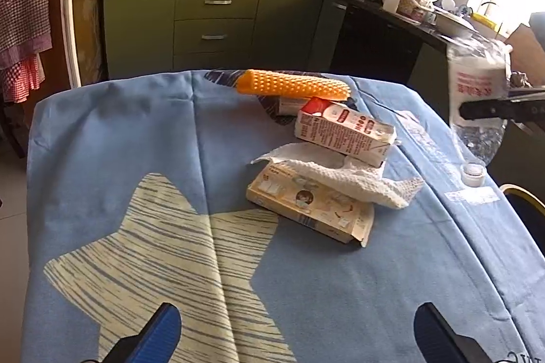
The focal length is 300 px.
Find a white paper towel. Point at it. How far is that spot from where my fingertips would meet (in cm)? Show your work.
Where the fingertips would meet: pixel (296, 303), depth ≈ 13.1 cm
White paper towel: pixel (336, 170), depth ≈ 28.7 cm
Forward = object depth - fingertip depth = 28.7 - 13.1 = 15.6 cm
Right of the fingertips ≈ 3.9 cm
Down from the fingertips ≈ -8.8 cm
Total distance = sqrt(forward^2 + right^2 + down^2) = sqrt(15.6^2 + 3.9^2 + (-8.8)^2) = 18.3 cm
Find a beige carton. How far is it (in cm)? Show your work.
Position in the image: (279, 190)
Opposite edges: (255, 178), (371, 229)
Apparent size = sqrt((371 - 255)^2 + (229 - 178)^2) = 127 px
Actual size ≈ 11.6 cm
Depth = focal length * actual size / apparent size = 300 * 11.6 / 127 = 27.4 cm
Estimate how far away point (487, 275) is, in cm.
27.6
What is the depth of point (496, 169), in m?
0.807
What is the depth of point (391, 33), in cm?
106.8
